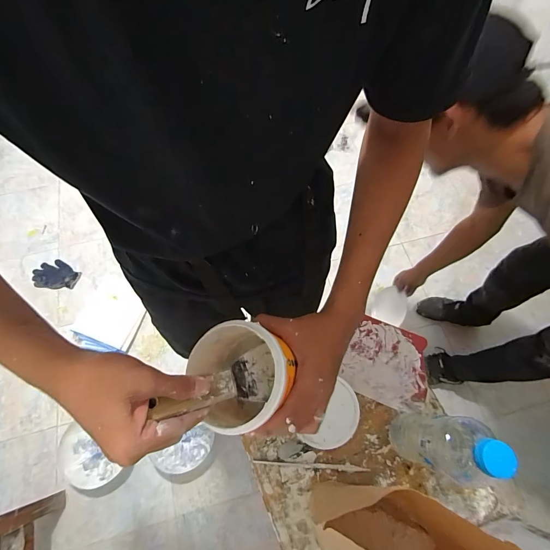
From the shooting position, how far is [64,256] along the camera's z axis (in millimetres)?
1508

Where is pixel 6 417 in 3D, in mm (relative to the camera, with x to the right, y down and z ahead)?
(-1064, 565, 1241)

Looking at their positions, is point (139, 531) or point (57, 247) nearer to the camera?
point (139, 531)

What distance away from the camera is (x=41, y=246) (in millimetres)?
1529

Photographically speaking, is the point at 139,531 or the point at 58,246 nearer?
the point at 139,531

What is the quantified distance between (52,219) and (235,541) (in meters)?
1.652

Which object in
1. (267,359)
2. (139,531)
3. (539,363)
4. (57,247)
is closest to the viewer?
(267,359)

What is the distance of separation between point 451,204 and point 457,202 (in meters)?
0.029

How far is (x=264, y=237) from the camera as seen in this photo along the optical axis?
36.8 centimetres

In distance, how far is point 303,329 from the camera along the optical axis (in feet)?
1.158

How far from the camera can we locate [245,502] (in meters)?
1.149

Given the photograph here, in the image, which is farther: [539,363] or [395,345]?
[539,363]

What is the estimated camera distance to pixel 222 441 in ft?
3.930

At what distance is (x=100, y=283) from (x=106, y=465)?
2.439 ft

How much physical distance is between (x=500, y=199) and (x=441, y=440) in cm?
68.7

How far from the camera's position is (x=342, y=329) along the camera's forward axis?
1.176 feet

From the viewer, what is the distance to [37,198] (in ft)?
5.498

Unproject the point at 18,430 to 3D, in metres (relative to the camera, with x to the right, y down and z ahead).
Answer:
(-0.999, 0.604, 1.220)

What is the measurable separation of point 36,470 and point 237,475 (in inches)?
29.13

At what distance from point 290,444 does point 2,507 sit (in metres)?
1.298

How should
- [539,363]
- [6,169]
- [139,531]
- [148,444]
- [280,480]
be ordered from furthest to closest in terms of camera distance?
[6,169] > [139,531] > [539,363] > [280,480] > [148,444]

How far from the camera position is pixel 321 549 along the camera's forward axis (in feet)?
1.475

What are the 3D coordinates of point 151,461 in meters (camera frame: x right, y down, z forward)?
(-0.455, 0.687, 1.154)
